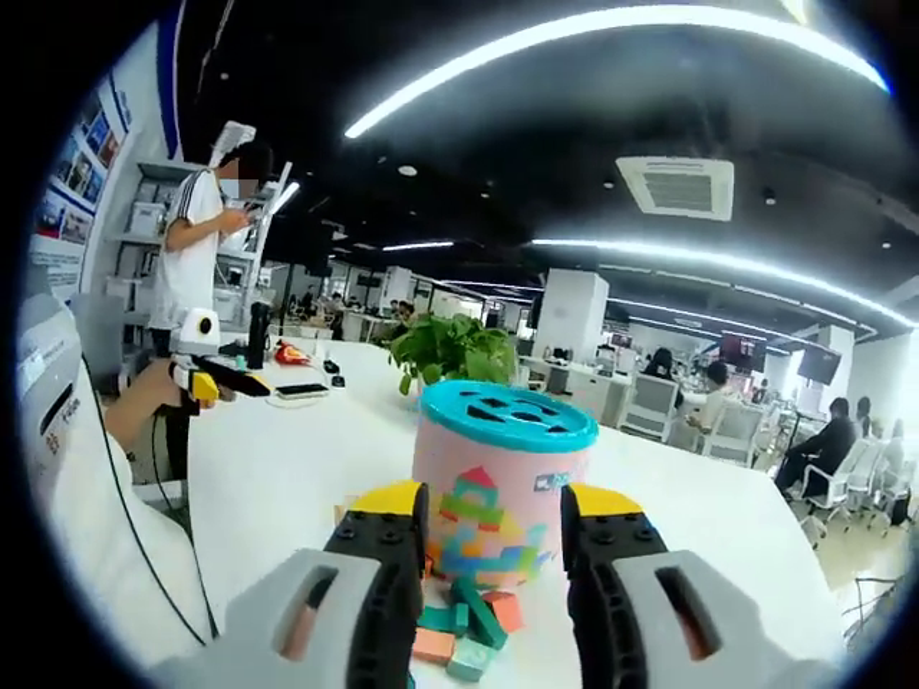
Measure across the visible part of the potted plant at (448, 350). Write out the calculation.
Real size ≈ 33.5 cm
Endpoints: (391, 357), (510, 343)
Size in the image = √((510 − 391)² + (357 − 343)²) = 120 px
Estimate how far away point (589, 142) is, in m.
1.99
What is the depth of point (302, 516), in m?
0.30
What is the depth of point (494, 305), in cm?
614.9
